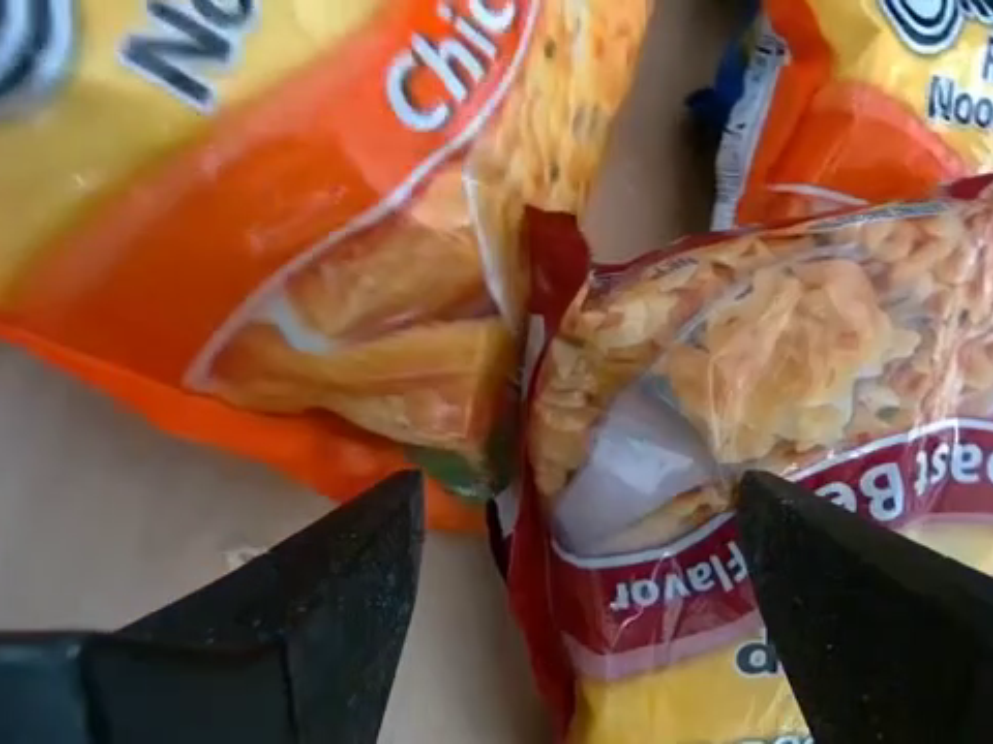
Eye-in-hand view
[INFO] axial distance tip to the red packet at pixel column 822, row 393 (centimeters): 1.1
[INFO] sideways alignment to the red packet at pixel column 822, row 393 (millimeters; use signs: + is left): -42
